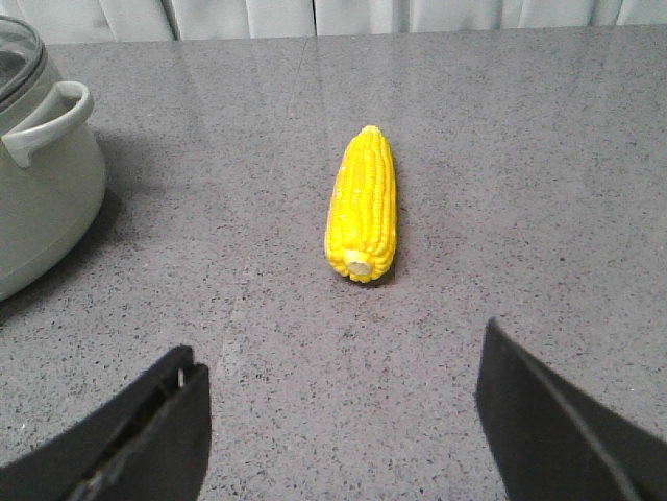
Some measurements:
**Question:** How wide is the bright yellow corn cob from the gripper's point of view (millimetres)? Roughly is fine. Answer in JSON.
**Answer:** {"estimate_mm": 49}

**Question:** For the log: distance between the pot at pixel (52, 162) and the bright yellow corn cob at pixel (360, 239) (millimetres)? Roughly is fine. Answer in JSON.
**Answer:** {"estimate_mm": 219}

